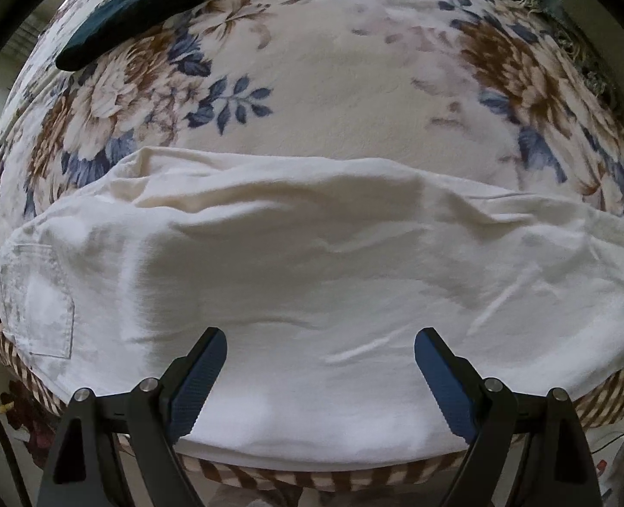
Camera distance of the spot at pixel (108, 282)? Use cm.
14.5
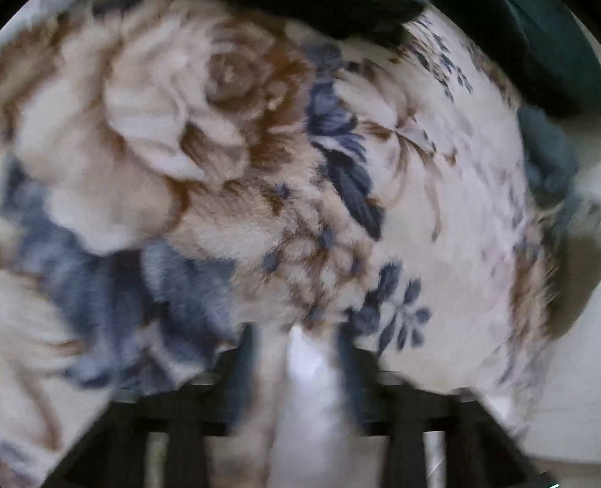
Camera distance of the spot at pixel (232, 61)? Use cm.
11.9
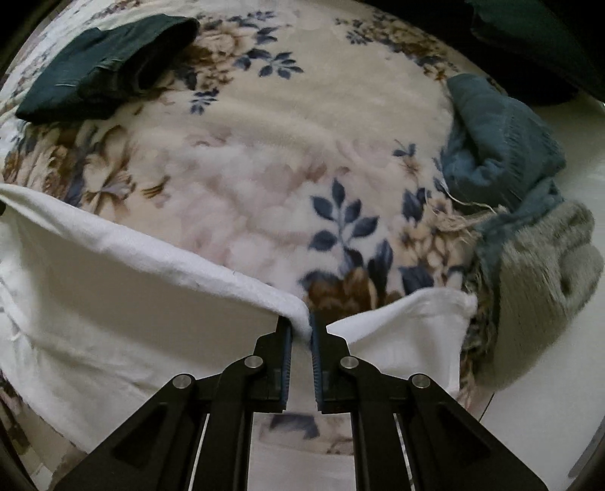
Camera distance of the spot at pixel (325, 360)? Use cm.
7.4
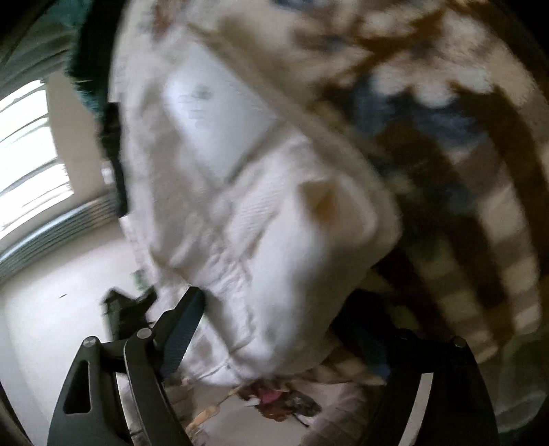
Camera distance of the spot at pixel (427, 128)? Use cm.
3.9
